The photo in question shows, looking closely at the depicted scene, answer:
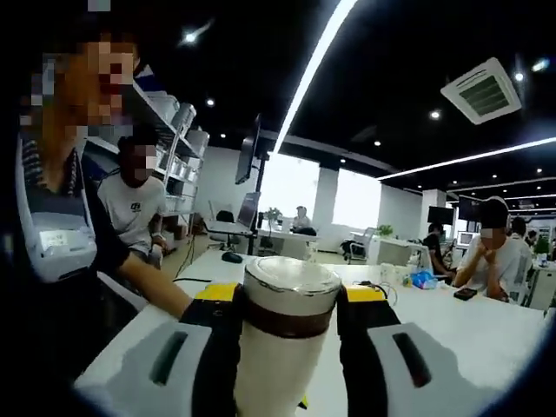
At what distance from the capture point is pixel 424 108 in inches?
76.56

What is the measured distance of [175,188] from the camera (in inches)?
121.31

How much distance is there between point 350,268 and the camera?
96.4cm

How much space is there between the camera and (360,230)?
481.6 centimetres

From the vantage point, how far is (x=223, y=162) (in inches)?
183.18

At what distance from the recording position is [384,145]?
11.532 ft

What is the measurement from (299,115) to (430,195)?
14.735 ft

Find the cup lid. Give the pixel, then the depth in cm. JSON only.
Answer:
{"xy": [289, 295], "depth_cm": 8.1}

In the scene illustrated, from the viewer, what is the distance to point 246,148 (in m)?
1.146

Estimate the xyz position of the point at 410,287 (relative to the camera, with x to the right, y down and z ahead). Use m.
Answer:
(0.572, 0.398, 0.641)

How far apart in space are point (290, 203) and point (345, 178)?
1.728 m

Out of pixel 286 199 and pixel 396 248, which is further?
pixel 286 199

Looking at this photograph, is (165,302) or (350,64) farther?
(350,64)

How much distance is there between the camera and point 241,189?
15.096ft

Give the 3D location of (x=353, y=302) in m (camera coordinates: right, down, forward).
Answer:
(0.033, 0.051, 0.078)

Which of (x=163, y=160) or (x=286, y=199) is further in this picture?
(x=286, y=199)

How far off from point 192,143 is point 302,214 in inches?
103.35

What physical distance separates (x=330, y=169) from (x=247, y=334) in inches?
203.00
